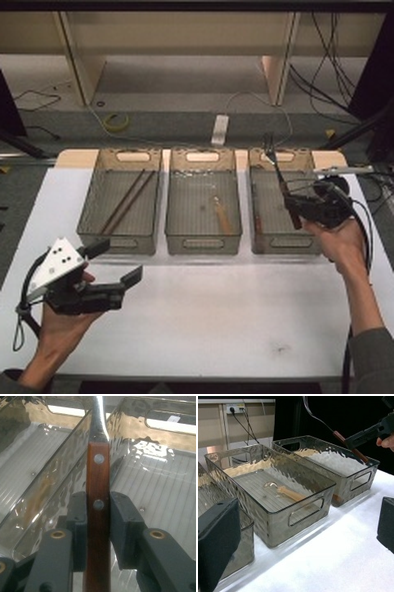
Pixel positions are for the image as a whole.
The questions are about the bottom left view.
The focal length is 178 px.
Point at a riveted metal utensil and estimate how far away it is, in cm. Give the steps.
Location: (97, 477)
Opposite edges: (87, 494), (108, 494)
Span in pixels = 108 − 87 = 21 px
Actual span ≈ 1.1 cm
Distance from the camera = focal length × actual span ÷ span in pixels = 178 × 1.1 ÷ 21 = 9.3 cm
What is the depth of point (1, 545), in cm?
17.3
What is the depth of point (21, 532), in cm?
19.5
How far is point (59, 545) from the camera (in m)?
0.061
